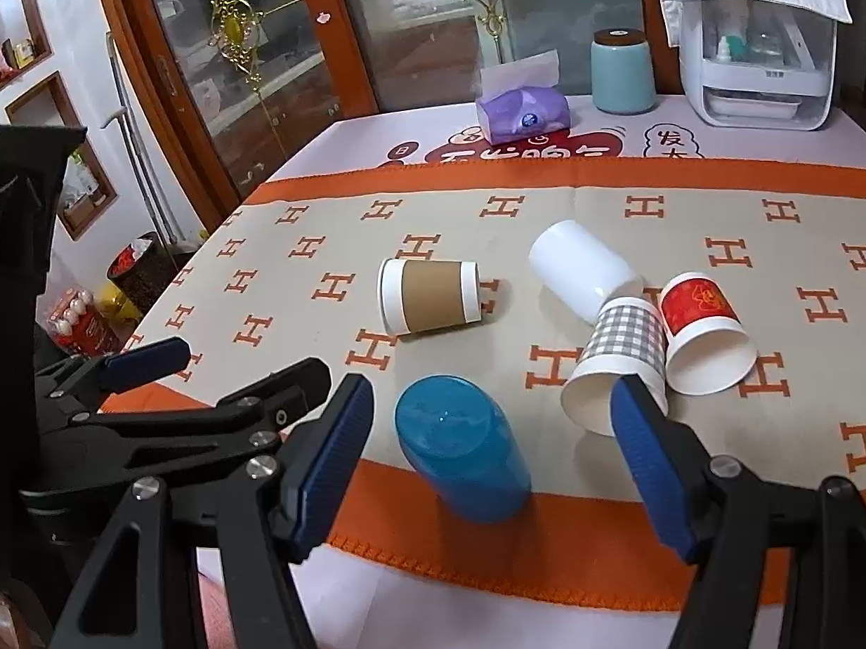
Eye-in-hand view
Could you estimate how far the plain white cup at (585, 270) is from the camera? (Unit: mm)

Looks like 351 millimeters.

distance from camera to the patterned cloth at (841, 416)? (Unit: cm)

23.9 centimeters, roughly.

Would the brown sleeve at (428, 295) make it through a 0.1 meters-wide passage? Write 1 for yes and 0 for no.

1

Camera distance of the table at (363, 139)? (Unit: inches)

Roughly 31.9 inches from the viewpoint.

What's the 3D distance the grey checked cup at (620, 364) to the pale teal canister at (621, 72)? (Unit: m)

0.544 meters

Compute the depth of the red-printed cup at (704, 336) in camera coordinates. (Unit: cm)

Estimated at 25.8 centimeters.

